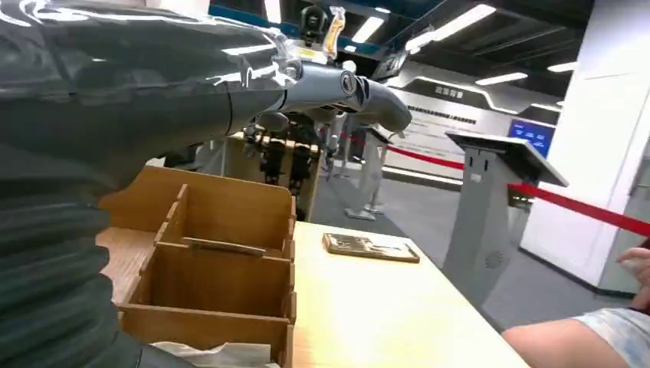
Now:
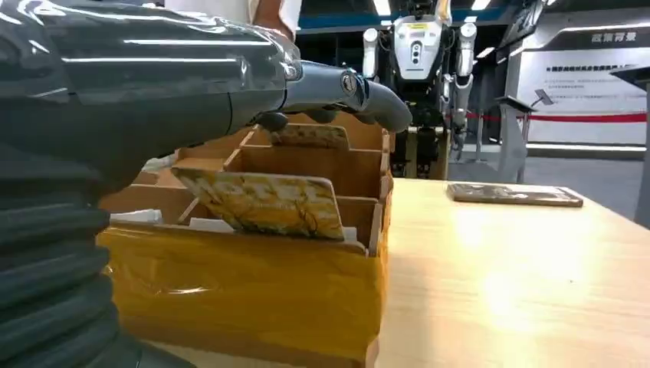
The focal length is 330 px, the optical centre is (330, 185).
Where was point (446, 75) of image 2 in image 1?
hidden
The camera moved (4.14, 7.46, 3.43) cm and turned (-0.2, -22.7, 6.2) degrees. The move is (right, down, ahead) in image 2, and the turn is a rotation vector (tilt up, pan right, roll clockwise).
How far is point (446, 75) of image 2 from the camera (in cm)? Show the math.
Same point in image 1: hidden, so can't triangulate
Depth by eye ≈ 193.0 cm
